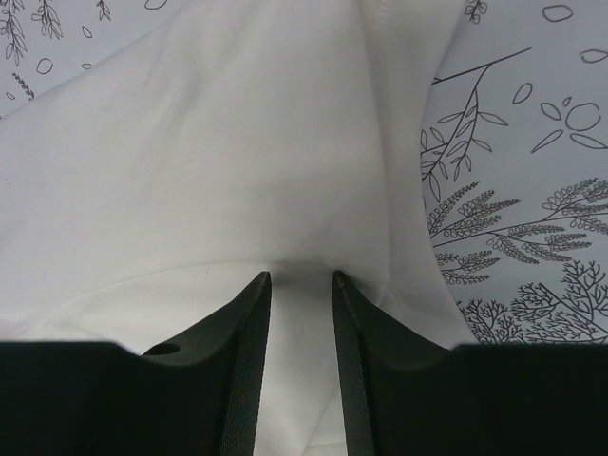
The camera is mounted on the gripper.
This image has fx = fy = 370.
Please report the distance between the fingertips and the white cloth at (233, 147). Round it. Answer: 6 cm
